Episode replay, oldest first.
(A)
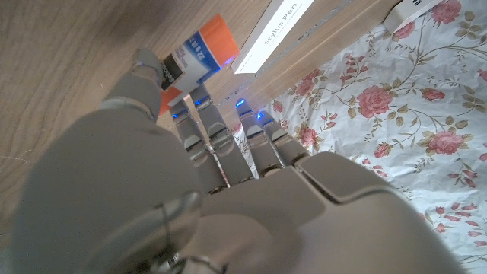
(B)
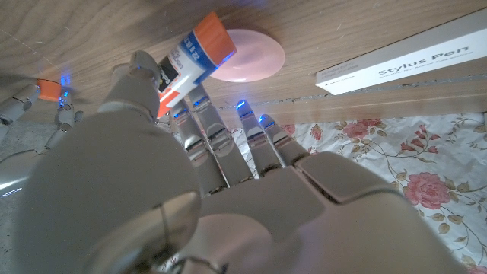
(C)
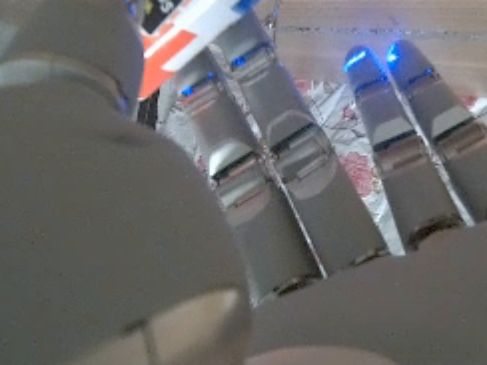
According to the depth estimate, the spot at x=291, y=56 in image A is 39 cm from the camera.
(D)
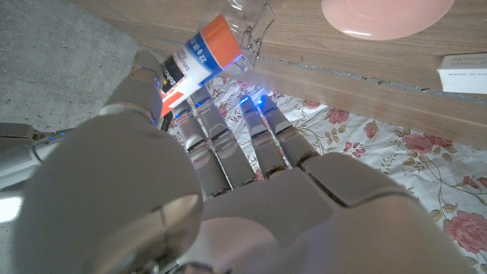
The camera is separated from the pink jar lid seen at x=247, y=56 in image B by 19 cm.
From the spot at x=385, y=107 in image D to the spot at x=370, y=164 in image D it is 17 cm.
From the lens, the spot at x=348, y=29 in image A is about 42 cm away.
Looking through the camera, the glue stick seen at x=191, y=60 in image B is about 11 cm away.
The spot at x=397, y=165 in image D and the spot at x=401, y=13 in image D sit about 44 cm from each other.
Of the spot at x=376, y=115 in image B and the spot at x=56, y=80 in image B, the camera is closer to the spot at x=56, y=80 in image B.
